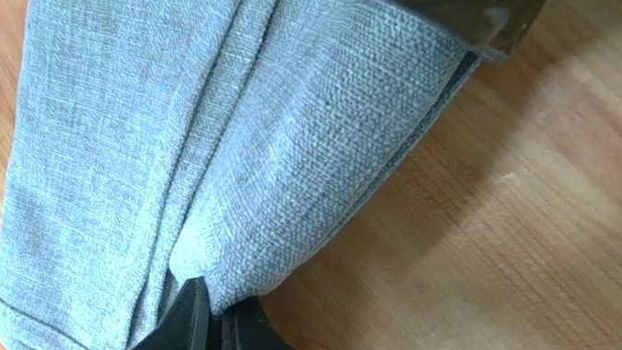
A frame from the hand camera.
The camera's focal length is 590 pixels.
**Question:** What's the distance from my viewpoint to the surface at [410, 238]?
**Answer:** 6.4 inches.

**Question:** Work out how far the surface at [464, 113] is from the napkin seen at [187, 105].
**Answer:** 3.1 inches

**Question:** Can you tell how much farther the camera is from the surface at [314, 314] than from the surface at [296, 183]?
**Answer:** That's about 1.7 inches.

